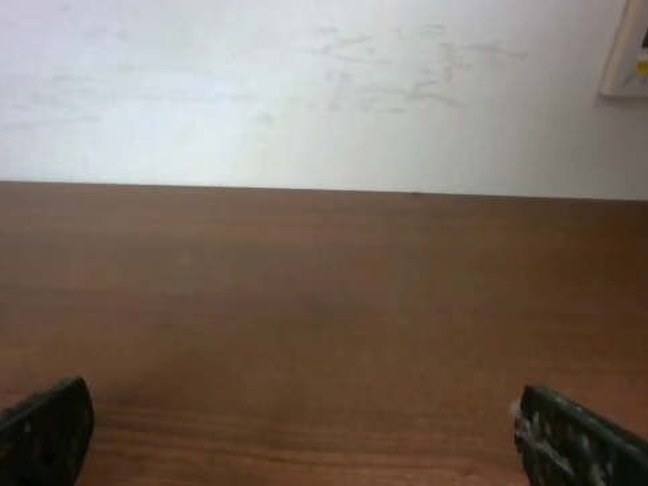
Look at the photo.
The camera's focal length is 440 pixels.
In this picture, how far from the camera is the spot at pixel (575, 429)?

0.076 m

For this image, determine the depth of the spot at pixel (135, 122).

0.586 m

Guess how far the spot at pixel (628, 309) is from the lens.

0.408 m

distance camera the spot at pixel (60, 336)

0.350 m

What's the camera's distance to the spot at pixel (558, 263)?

0.475 m

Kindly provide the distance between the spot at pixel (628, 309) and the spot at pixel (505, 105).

0.289 m

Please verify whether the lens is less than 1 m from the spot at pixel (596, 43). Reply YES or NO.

YES

